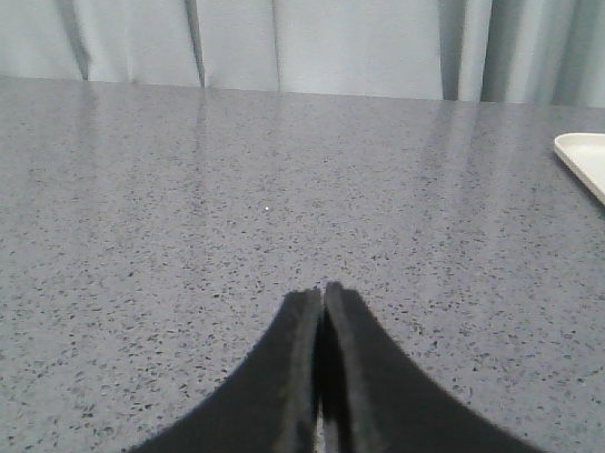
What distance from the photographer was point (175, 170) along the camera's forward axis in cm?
41.1

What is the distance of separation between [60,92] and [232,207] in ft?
1.173

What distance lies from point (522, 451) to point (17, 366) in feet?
0.693

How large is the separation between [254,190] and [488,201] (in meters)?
0.161

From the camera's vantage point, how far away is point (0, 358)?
226mm

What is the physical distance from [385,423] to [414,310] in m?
0.194

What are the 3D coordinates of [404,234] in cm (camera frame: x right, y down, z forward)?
(6.1, 0.5, 32.4)

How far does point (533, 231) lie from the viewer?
0.329 meters

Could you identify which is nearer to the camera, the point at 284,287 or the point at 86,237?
the point at 284,287

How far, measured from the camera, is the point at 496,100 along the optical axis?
0.645m

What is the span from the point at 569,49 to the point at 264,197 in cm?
45.8

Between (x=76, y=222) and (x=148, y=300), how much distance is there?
0.101 meters

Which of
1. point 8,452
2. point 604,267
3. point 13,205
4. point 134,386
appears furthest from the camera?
point 13,205

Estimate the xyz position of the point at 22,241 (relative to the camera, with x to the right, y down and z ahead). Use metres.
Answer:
(-0.155, 0.008, 0.312)

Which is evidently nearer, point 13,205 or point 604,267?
point 604,267

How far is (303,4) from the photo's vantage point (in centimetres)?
58.6

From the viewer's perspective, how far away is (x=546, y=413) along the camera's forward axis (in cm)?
20.1

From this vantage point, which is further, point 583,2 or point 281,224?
point 583,2

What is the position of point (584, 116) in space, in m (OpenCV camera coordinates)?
(0.300, -0.118, 0.569)

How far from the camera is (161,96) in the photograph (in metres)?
0.599

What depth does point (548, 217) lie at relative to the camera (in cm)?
34.8

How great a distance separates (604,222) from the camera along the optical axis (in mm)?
340

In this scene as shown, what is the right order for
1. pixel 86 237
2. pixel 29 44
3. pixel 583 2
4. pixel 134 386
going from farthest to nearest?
pixel 29 44 > pixel 583 2 > pixel 86 237 > pixel 134 386
